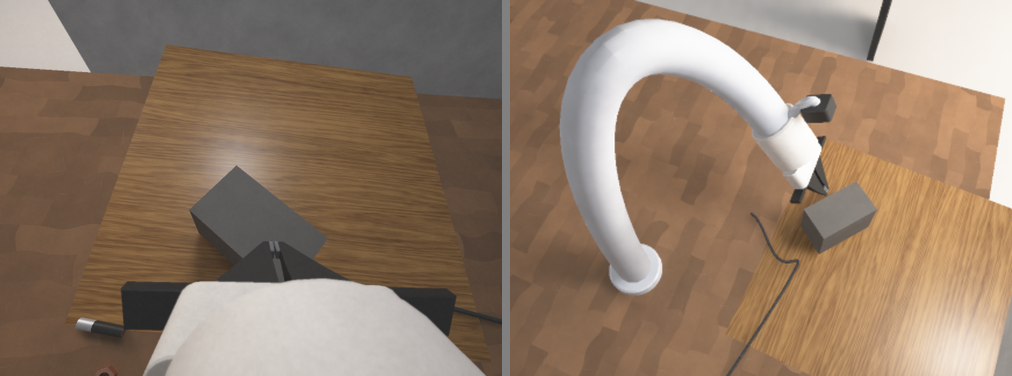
In three-dimensional space, how far apart are the battery at 100,327 and the block at 251,220? Round it.
Answer:
18 centimetres.
Okay, how far behind the spot at pixel 240,209 does the spot at pixel 145,32 sit? Round it.
Answer:
35 centimetres.
Is the spot at pixel 126,229 further away from the camera than the battery at 100,327?
Answer:
Yes.
